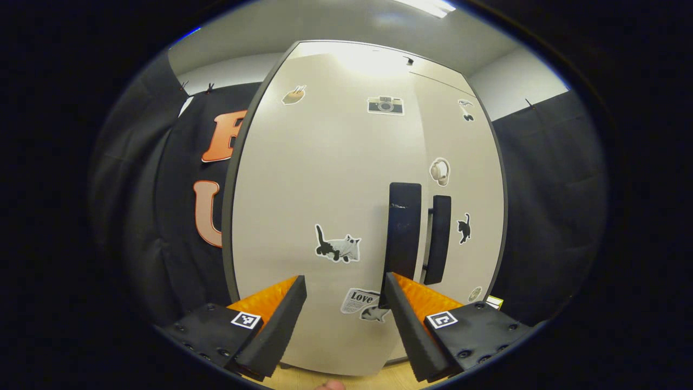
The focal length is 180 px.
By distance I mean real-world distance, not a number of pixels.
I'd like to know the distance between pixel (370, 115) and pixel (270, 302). 11.0 inches
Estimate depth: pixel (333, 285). 7.9 inches
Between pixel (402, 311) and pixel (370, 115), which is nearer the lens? pixel (402, 311)
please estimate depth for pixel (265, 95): 8.8 inches
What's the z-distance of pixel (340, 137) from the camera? 8.9 inches
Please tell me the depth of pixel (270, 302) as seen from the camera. 3.5 inches
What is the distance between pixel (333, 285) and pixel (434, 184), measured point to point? 8.8 inches
